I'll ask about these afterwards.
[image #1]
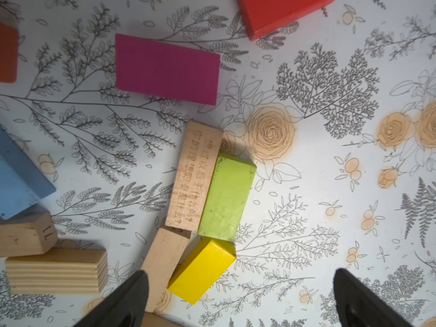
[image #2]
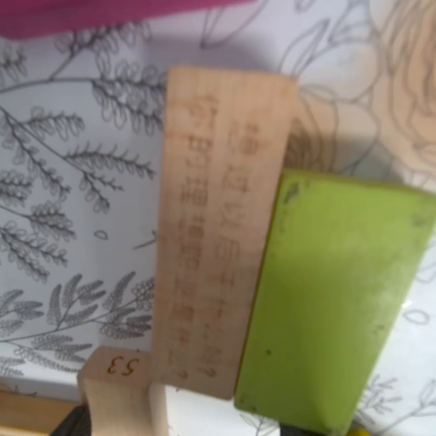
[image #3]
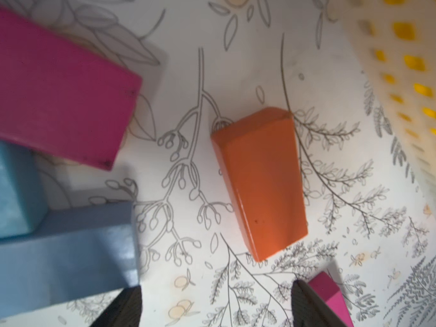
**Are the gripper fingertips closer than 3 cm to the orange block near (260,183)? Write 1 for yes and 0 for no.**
0

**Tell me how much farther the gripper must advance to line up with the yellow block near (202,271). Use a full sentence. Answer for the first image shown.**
The axial distance from the jaws to the yellow block near (202,271) is 4 cm.

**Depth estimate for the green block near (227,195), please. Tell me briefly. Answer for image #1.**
The green block near (227,195) sits 14 cm from the camera.

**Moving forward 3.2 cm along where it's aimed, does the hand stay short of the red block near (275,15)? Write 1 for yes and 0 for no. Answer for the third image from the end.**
1

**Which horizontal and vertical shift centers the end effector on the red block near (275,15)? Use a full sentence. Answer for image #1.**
Lining up the fingers on the red block near (275,15) means moving them 2 cm to the right and 11 cm up.

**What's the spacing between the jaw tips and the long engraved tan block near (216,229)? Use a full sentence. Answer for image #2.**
The gap from the gripper tips to the long engraved tan block near (216,229) is around 6 cm.

